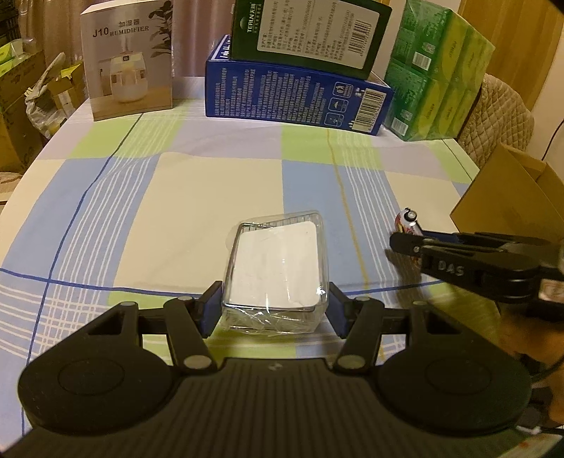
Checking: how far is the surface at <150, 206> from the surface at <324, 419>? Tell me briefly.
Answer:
Taking depth into account, the surface at <150, 206> and the surface at <324, 419> are 246 millimeters apart.
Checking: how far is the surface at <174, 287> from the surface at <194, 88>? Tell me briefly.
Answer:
Taking depth into account, the surface at <174, 287> and the surface at <194, 88> are 380 millimeters apart.
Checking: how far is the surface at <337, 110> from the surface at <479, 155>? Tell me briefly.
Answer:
Taking depth into account, the surface at <337, 110> and the surface at <479, 155> are 555 millimeters apart.
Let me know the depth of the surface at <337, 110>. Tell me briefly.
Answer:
The camera sees the surface at <337, 110> at a depth of 369 millimeters.
